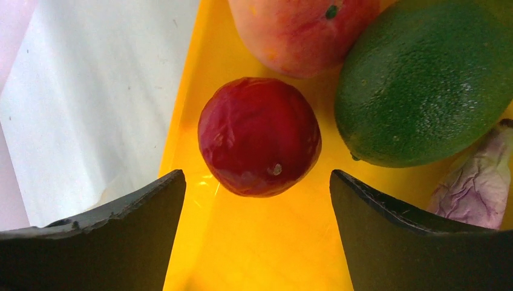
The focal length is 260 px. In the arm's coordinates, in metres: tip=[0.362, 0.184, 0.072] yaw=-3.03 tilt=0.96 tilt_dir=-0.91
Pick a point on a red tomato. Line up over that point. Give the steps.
Red tomato: pixel (259, 136)
Where the gripper would land: (257, 176)
Gap right in the image ~ 0.011 m
Gap up in the image ~ 0.024 m
Image right, in the arm's axes = (cos(yaw), sin(yaw)) = (cos(-3.03), sin(-3.03)) = (-0.994, -0.111)
Image up, in the arm's axes = (-sin(yaw), cos(yaw)) = (0.111, -0.994)
Move = gap right * image right + gap up * image up = 0.011 * (-0.994, -0.111) + 0.024 * (0.111, -0.994) = (-0.008, -0.025) m
New position = tip + move = (0.362, 0.184) + (-0.008, -0.025) = (0.354, 0.159) m
Length of the move = sqrt((-0.008)**2 + (-0.025)**2) = 0.026 m
Lined up before moving (within 0.02 m)? 0.026 >= 0.02, so no
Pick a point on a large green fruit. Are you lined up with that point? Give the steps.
Large green fruit: pixel (423, 85)
Where the gripper would land: (257, 176)
Gap right in the image ~ 0.079 m
Gap up in the image ~ 0.046 m
Image right, in the arm's axes = (cos(yaw), sin(yaw)) = (cos(-3.03), sin(-3.03)) = (-0.994, -0.111)
Image up, in the arm's axes = (-sin(yaw), cos(yaw)) = (0.111, -0.994)
Move = gap right * image right + gap up * image up = 0.079 * (-0.994, -0.111) + 0.046 * (0.111, -0.994) = (-0.073, -0.054) m
New position = tip + move = (0.362, 0.184) + (-0.073, -0.054) = (0.289, 0.130) m
Length of the move = sqrt((-0.073)**2 + (-0.054)**2) = 0.091 m
Lined up (within 0.02 m)? 0.091 >= 0.02, so no
